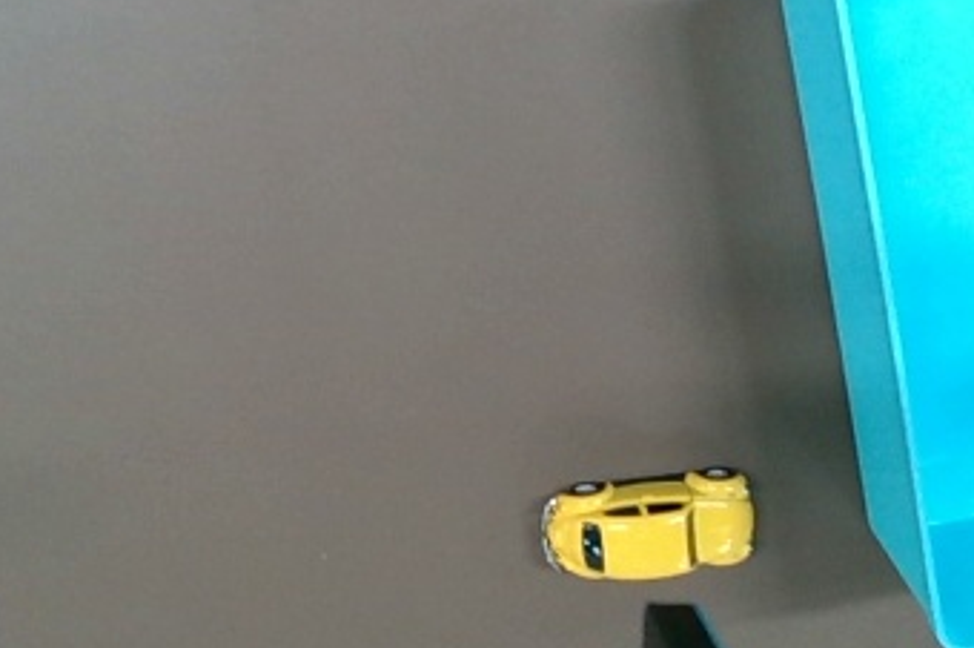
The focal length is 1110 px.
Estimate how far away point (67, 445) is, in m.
0.590
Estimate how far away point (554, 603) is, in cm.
59.9
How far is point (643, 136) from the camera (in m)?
0.558
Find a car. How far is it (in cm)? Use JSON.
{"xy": [645, 526], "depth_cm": 56.0}
